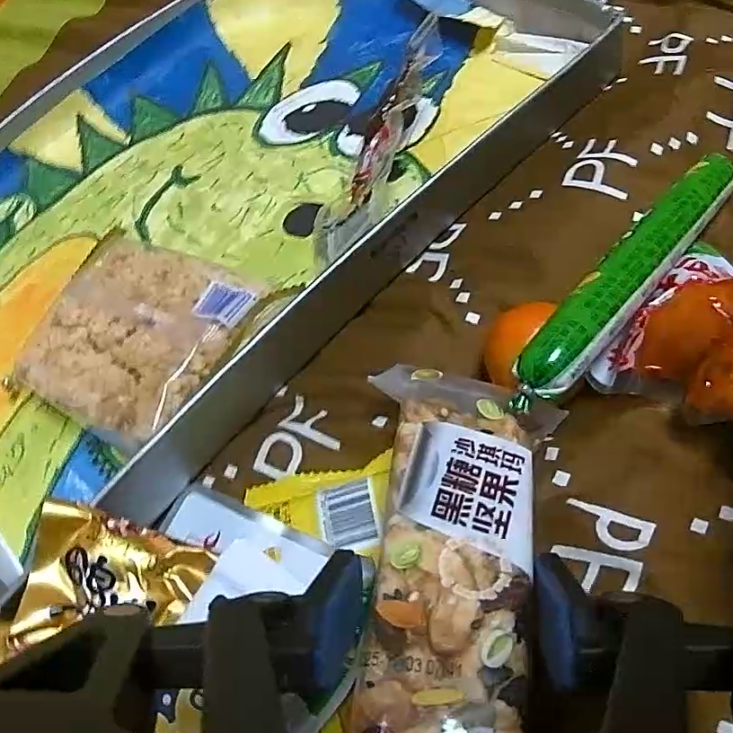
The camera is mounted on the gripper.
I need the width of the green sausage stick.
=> 17 millimetres
